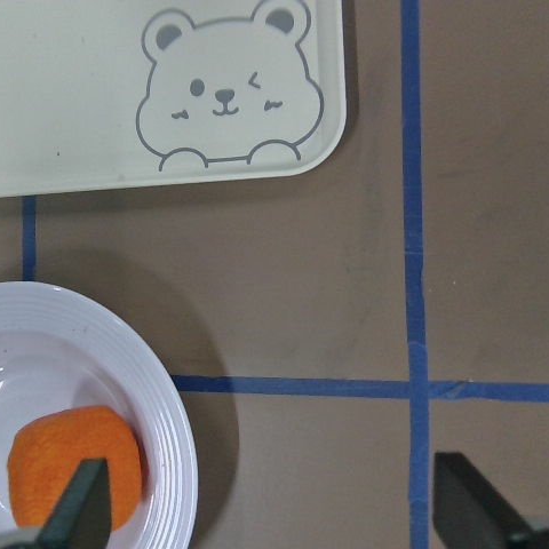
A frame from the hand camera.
Where is the plate at (9, 353) left-right relative to the gripper fingers, and how far? Answer in centimetres. Tell me briefly. -> It's 15.0 cm to the left.
Depth of the plate at (9, 353) from the viewer? Answer in centimetres. Tell me briefly. -> I'd say 33.5 cm.
